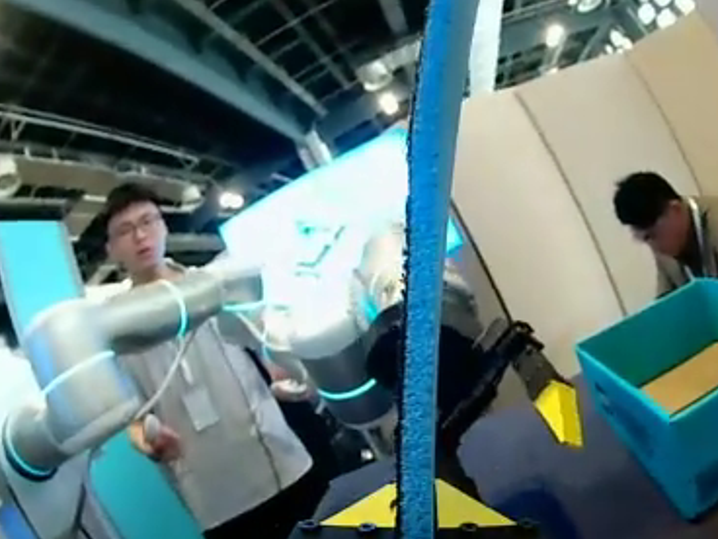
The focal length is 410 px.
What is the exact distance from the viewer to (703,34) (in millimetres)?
1217

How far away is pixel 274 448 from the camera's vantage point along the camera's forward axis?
1008 millimetres

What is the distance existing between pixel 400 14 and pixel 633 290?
15.268ft

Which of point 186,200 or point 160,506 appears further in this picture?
point 186,200

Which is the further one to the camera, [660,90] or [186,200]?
[186,200]

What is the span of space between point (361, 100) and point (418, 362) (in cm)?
656.1

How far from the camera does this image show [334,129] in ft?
20.331

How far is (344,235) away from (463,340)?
1637mm

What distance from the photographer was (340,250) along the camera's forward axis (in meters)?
1.917

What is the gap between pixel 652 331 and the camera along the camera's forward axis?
0.596 meters

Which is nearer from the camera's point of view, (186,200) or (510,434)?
(510,434)

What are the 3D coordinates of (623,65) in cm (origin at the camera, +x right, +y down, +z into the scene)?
(147.9, -129.7, 186.0)

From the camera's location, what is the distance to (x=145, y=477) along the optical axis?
7.029ft

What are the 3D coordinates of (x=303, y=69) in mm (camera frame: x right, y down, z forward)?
(-899, -2977, 5574)

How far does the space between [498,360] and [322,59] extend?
6143mm

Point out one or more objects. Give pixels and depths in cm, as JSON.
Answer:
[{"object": "insole", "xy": [430, 243], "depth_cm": 7.1}]

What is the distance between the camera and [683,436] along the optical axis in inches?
10.79

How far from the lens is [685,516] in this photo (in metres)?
0.275
